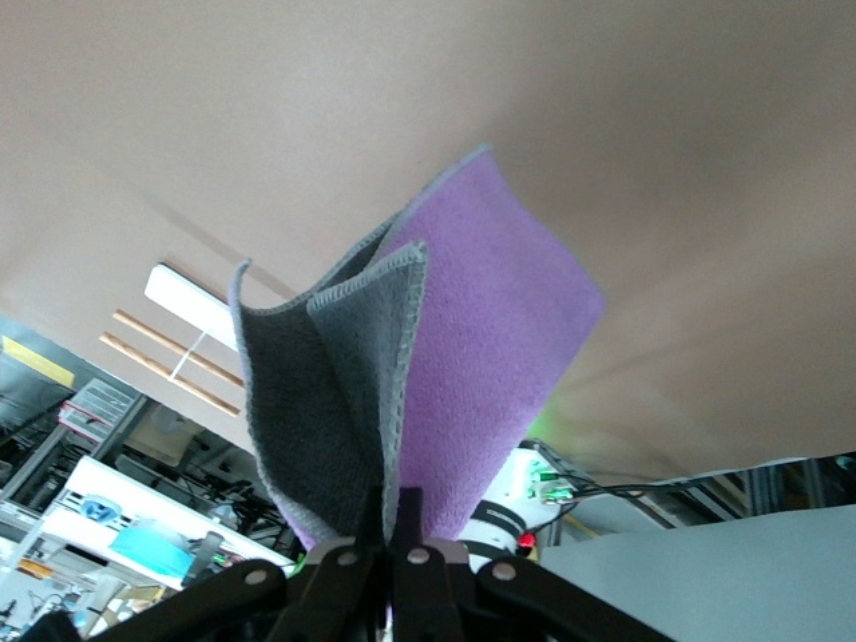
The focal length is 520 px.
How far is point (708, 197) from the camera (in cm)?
48.2
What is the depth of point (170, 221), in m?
0.725
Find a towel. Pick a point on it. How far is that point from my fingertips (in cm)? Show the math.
Where the fingertips would meet: at (397, 511), depth ≈ 16.4 cm
Towel: at (432, 347), depth ≈ 18.9 cm
Forward = object depth − fingertip depth = 18.9 − 16.4 = 2.5 cm
Right of the fingertips ≈ 1.1 cm
Down from the fingertips ≈ -5.1 cm
Distance = √(forward² + right² + down²) = √(2.5² + 1.1² + (-5.1)²) = 5.8 cm
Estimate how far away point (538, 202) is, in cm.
53.8
